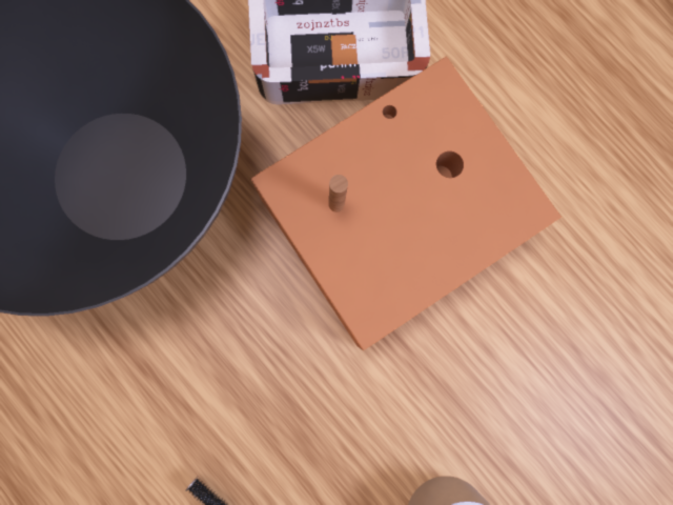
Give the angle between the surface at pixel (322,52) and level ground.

roughly 0°

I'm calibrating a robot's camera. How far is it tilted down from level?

roughly 82°

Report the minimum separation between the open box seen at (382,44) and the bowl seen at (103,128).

roughly 0.03 metres

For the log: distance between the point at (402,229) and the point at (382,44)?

roughly 0.13 metres

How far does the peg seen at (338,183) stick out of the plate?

roughly 0.04 metres

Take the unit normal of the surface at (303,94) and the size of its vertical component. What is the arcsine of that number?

roughly 0°

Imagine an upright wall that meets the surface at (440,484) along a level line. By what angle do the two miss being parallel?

roughly 1°

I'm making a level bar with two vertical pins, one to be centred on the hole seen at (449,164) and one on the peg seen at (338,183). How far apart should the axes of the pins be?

roughly 0.06 metres

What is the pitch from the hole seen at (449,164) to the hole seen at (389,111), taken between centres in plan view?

roughly 0.04 metres

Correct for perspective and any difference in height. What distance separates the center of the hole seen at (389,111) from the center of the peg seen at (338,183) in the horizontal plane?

roughly 0.06 metres

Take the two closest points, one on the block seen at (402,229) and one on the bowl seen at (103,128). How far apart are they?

roughly 0.01 metres

